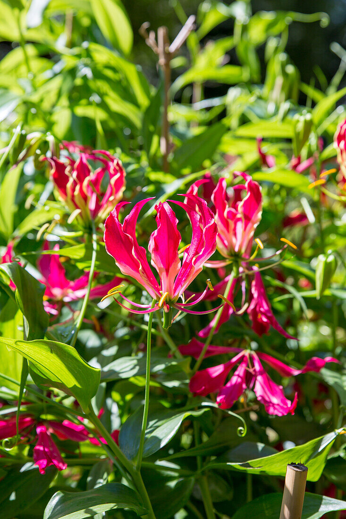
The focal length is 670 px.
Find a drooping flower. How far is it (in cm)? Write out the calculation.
Pixel: (246, 376)
Opposite edges: (180, 351), (337, 361)
Span in the image = √((337 − 180)² + (361 − 351)²) = 157 px
True span ≈ 13.5 cm
Depth = focal length × true span ÷ span in the image = 670 × 13.5 ÷ 157 = 57.6 cm
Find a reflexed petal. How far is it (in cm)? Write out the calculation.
Pixel: (129, 247)
Opposite edges: (114, 209), (151, 296)
Span in the image = √((151 − 114)² + (296 − 209)²) = 95 px
True span ≈ 6.6 cm
Depth = focal length × true span ÷ span in the image = 670 × 6.6 ÷ 95 = 46.5 cm
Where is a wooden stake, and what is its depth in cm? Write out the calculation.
Pixel: (164, 63)
Opposite edges: (164, 170), (165, 28)
Span in the image = √((165 − 164)² + (170 − 28)²) = 142 px
True span ≈ 15.4 cm
Depth = focal length × true span ÷ span in the image = 670 × 15.4 ÷ 142 = 72.7 cm
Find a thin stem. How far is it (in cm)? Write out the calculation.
Pixel: (146, 391)
Opposite edges: (139, 471), (154, 299)
Span in the image = √((154 − 139)² + (471 − 299)²) = 173 px
True span ≈ 12.7 cm
Depth = focal length × true span ÷ span in the image = 670 × 12.7 ÷ 173 = 49.2 cm
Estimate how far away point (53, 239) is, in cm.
65.8
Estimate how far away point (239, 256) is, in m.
0.577
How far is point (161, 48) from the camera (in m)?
0.731
